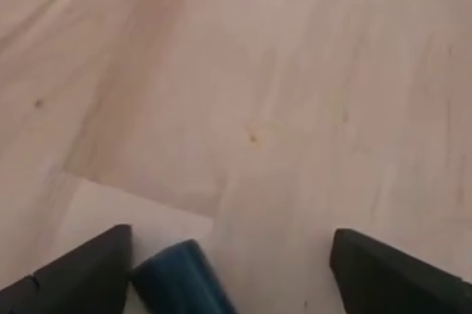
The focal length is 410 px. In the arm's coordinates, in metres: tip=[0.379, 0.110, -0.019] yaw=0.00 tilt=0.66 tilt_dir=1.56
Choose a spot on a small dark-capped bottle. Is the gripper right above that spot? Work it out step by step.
Small dark-capped bottle: pixel (186, 296)
Spot straight below the gripper: (242, 242)
Offset right in the image ≈ -0.014 m
Offset up in the image ≈ -0.014 m
Image right, in the arm's axes = (cos(yaw), sin(yaw)) = (cos(0.00), sin(0.00)) = (1.000, 0.000)
Image up, in the arm's axes = (-sin(yaw), cos(yaw)) = (0.000, 1.000)
Move = offset right × image right + offset up × image up = -0.014 × (1.000, 0.000) + (-0.014) × (0.000, 1.000) = (-0.014, -0.014) m
Target = tip + move = (0.379, 0.110) + (-0.014, -0.014) = (0.365, 0.096) m
Distance to move = √((-0.014)² + (-0.014)²) = 0.01980 m
Lined up (within 0.02 m)? 0.01980 < 0.02, so yes
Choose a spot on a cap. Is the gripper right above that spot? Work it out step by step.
Cap: pixel (174, 267)
Spot straight below the gripper: (242, 242)
Offset right in the image ≈ -0.017 m
Offset up in the image ≈ -0.008 m
Image right, in the arm's axes = (cos(yaw), sin(yaw)) = (cos(0.00), sin(0.00)) = (1.000, 0.000)
Image up, in the arm's axes = (-sin(yaw), cos(yaw)) = (0.000, 1.000)
Move = offset right × image right + offset up × image up = -0.017 × (1.000, 0.000) + (-0.008) × (0.000, 1.000) = (-0.017, -0.008) m
Target = tip + move = (0.379, 0.110) + (-0.017, -0.008) = (0.362, 0.102) m
Distance to move = √((-0.017)² + (-0.008)²) = 0.019 m
Lined up (within 0.02 m)? 0.019 < 0.02, so yes
